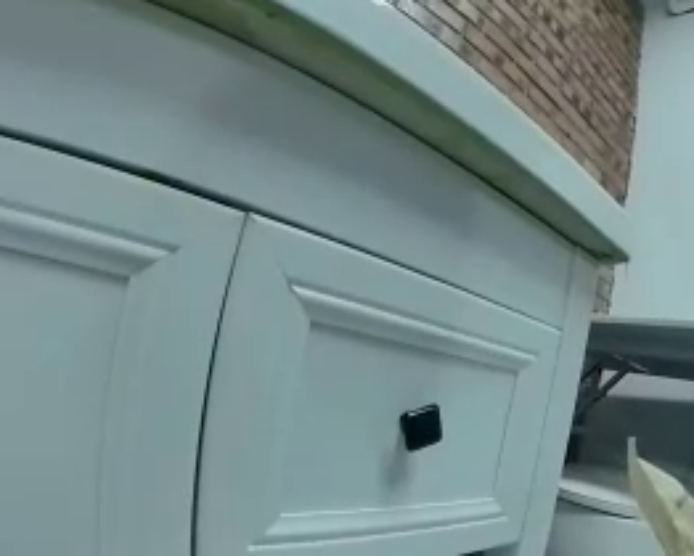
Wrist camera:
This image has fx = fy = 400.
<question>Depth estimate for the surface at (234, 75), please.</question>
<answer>0.239 meters</answer>
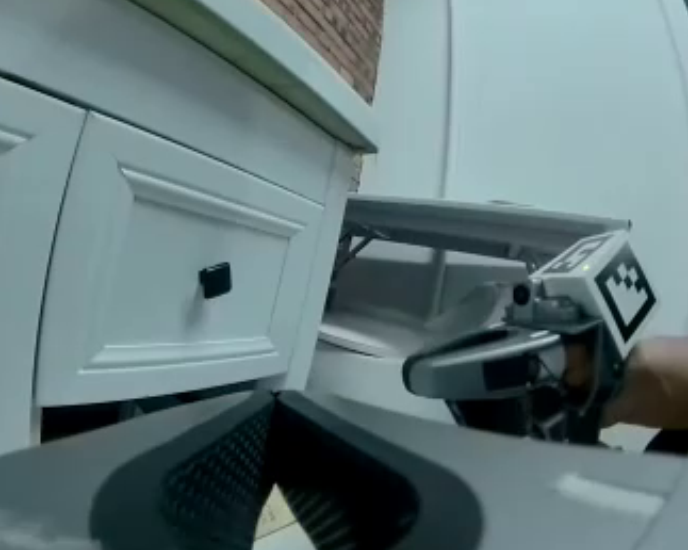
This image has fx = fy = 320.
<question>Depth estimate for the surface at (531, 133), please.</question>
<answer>1.063 meters</answer>
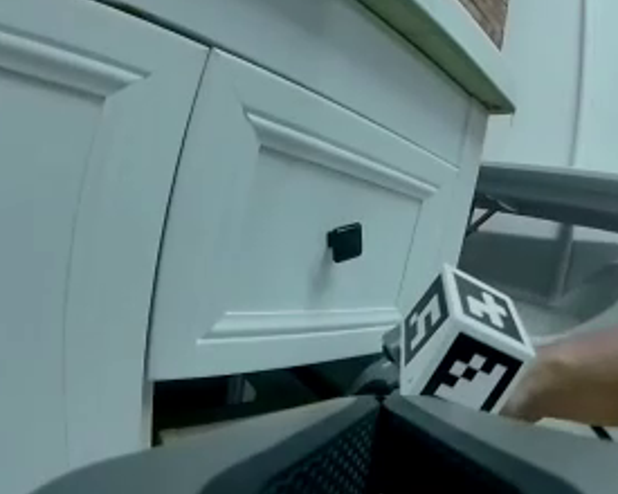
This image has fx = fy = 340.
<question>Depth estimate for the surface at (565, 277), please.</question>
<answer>0.887 meters</answer>
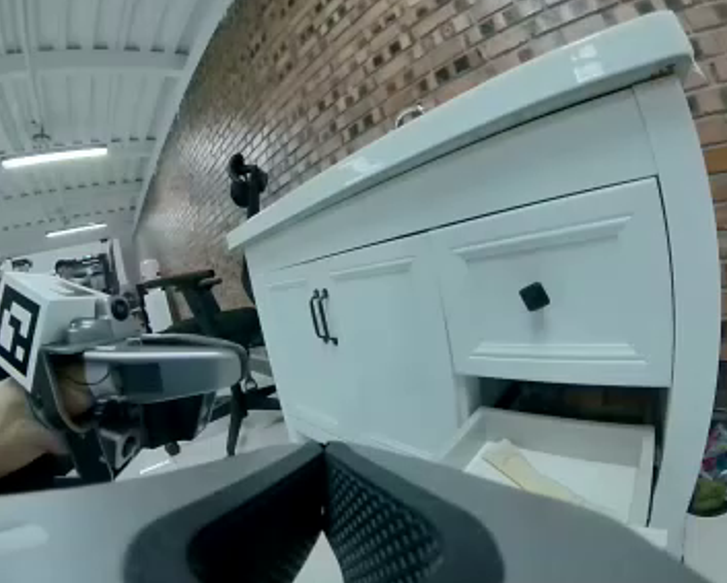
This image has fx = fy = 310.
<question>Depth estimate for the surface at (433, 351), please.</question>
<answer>0.490 meters</answer>
